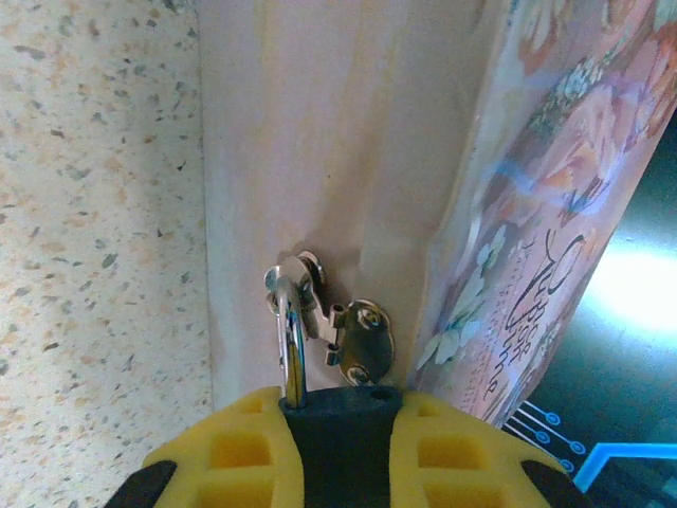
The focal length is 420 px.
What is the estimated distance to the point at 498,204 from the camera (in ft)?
0.276

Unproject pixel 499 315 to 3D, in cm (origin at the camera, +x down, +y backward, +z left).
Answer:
(1.7, -12.2, -4.7)

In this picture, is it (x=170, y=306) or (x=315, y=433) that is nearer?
(x=315, y=433)

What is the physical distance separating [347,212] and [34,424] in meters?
0.119

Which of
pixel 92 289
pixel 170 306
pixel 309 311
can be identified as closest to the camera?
pixel 309 311

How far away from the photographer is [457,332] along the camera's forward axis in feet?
0.327

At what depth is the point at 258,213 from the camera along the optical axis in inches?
4.33

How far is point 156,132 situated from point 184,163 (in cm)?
1.2

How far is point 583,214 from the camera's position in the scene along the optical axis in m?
0.141

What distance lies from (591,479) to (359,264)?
61.7cm

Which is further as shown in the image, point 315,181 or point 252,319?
point 252,319

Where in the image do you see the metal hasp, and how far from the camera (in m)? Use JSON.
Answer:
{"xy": [358, 339], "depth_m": 0.089}

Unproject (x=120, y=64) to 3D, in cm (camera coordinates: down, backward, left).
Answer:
(-4.7, -9.9, 5.3)

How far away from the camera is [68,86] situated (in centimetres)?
9.4

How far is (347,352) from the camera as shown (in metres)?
0.091

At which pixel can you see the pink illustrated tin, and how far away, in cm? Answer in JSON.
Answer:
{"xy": [317, 159], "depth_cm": 8.7}

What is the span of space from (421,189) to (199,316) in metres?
0.109

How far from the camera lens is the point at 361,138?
7.6 centimetres

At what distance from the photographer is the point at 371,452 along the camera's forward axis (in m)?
0.077
